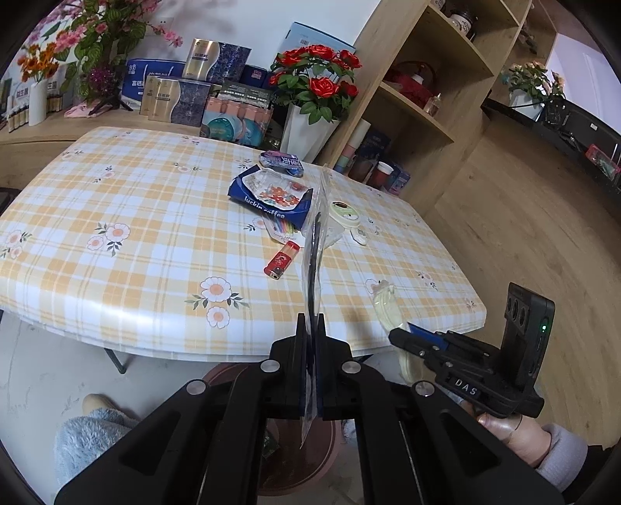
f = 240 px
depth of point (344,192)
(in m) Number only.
0.670
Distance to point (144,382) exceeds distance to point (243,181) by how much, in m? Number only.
0.119
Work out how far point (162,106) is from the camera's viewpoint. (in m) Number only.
0.592
